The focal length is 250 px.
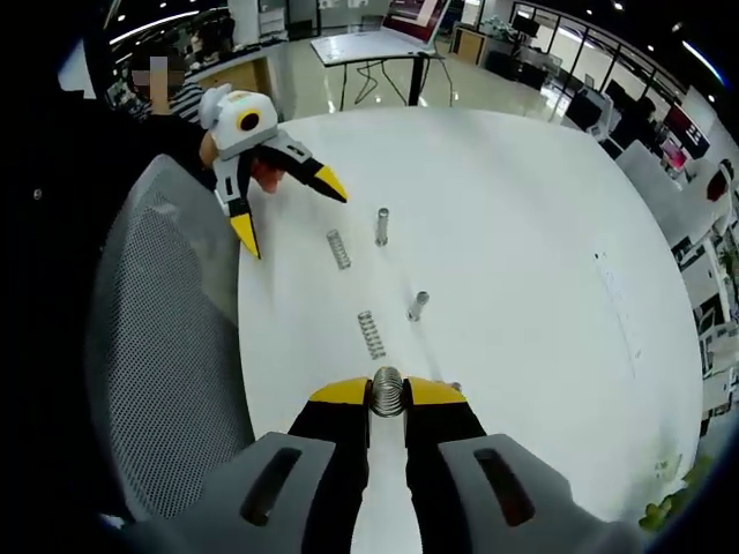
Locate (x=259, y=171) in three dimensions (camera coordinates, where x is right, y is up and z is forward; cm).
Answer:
(-15.6, 13.3, 27.2)

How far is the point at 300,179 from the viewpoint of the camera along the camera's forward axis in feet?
0.870

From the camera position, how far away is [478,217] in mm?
346

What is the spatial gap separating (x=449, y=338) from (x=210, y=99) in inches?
14.66

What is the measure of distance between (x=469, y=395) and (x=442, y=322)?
0.296 feet

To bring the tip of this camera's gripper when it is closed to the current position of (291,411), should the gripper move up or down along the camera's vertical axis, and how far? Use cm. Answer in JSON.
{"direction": "down", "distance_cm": 8.6}

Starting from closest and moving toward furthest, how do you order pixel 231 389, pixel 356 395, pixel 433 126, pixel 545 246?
1. pixel 356 395
2. pixel 231 389
3. pixel 545 246
4. pixel 433 126

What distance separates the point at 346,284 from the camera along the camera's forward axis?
0.289m

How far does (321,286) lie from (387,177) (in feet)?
0.696

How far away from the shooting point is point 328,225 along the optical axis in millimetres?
329

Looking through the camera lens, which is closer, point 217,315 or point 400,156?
point 217,315

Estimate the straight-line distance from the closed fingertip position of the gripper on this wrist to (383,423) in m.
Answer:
0.130

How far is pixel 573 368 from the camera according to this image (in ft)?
0.782

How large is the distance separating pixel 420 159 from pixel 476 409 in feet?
1.306

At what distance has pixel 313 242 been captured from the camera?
31.5cm

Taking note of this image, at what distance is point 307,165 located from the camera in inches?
9.98

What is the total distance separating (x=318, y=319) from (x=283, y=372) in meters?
0.073

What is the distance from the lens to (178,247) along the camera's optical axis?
0.740 ft

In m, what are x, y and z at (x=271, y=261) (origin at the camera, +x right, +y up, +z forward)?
(-0.141, 0.016, 0.302)

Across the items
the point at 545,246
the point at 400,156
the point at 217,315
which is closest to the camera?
the point at 217,315

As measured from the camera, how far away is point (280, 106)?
1.696 metres

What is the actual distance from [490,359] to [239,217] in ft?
1.023

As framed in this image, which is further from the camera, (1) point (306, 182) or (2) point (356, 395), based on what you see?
(1) point (306, 182)

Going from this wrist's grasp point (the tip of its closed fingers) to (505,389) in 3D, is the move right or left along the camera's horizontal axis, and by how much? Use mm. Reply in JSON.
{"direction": "right", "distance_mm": 142}

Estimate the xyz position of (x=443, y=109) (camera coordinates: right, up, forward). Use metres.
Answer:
(0.169, 0.427, 0.518)

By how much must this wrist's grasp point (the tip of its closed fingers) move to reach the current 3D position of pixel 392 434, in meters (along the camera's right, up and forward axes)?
(0.009, -0.104, 0.086)

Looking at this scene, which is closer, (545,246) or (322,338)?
(322,338)
